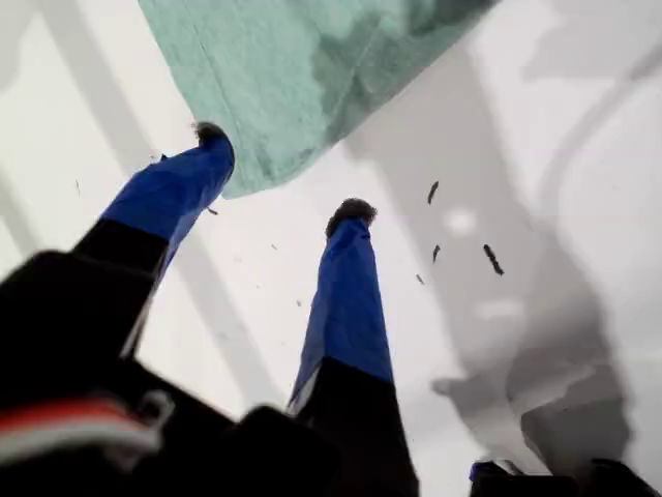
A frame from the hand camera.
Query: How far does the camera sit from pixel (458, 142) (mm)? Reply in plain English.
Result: Depth: 214 millimeters.
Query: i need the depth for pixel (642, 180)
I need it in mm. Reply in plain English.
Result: Around 187 millimeters.
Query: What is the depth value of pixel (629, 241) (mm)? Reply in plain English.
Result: Roughly 199 millimeters.
